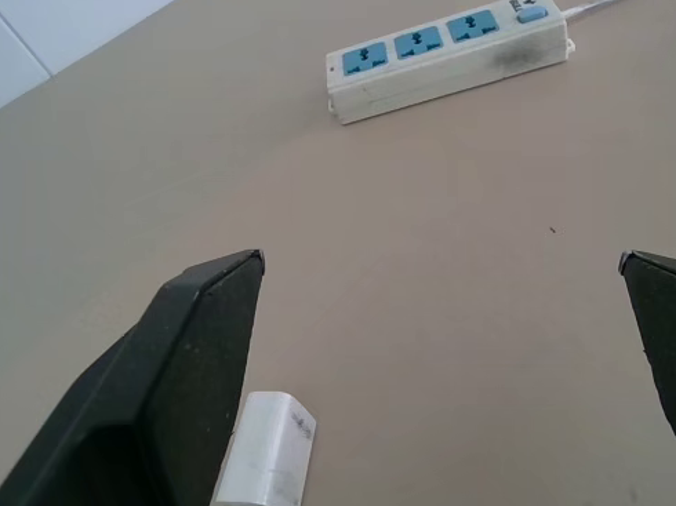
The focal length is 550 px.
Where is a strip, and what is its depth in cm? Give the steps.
Position in the image: (447, 62)
Edges: (327, 90), (565, 21)
Size in the image = √((565 − 327)² + (90 − 21)²) = 248 px
True size ≈ 17.1 cm
Distance from the camera = focal length × true size / size in the image = 550 × 17.1 / 248 = 37.9 cm
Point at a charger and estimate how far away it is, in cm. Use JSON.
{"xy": [266, 461], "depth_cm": 21.4}
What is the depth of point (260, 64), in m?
0.50
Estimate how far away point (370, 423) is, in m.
0.25
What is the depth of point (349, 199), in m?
0.35
